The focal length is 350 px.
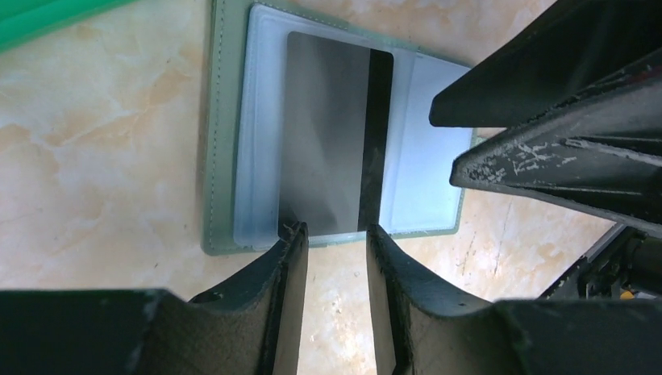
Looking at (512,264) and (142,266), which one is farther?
(512,264)

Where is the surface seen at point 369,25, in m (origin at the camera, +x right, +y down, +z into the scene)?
(0.018, -0.077, 0.165)

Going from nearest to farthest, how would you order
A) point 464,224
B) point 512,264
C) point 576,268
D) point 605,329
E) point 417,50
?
point 605,329 → point 417,50 → point 464,224 → point 512,264 → point 576,268

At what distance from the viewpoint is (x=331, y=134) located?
0.533 ft

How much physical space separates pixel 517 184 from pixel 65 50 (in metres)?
0.153

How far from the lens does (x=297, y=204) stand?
160mm

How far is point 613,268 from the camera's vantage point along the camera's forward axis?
0.362 m

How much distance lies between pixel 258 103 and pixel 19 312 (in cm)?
12.1

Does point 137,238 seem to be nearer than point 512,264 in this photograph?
Yes

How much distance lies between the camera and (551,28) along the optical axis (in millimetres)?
123

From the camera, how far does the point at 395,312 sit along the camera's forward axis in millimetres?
74

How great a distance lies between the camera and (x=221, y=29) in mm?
132

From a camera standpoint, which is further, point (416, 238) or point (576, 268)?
point (576, 268)

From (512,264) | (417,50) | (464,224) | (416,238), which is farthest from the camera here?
(512,264)

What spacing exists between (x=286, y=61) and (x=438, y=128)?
3.78 inches

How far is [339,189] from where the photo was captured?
0.558 feet

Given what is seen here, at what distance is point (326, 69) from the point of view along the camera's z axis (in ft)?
0.510

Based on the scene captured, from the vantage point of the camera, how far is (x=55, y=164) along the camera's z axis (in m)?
0.114

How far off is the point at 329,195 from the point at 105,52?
10.3 centimetres

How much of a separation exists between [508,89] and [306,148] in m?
0.088

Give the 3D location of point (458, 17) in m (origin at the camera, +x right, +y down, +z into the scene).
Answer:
(0.072, -0.096, 0.195)

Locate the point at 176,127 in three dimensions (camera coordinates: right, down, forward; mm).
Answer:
(-58, -23, 131)

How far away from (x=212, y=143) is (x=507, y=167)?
0.355ft
